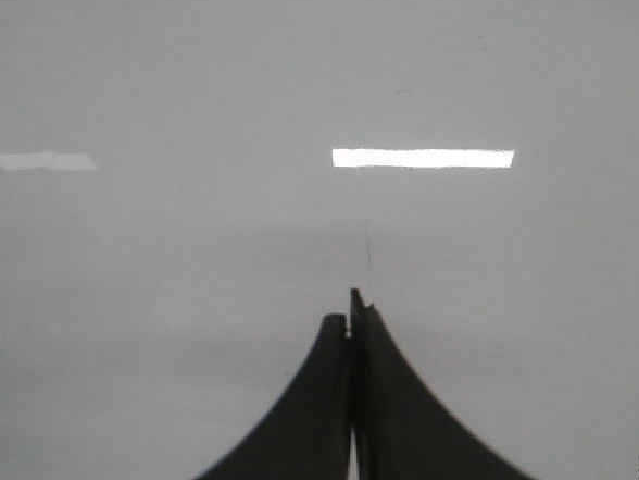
Does the left side of the frame lie nearer to the whiteboard near <163, 66> than the right side does? -> yes
Want the whiteboard near <163, 66> farther from the image centre? Push it from which side, left or right? -> right
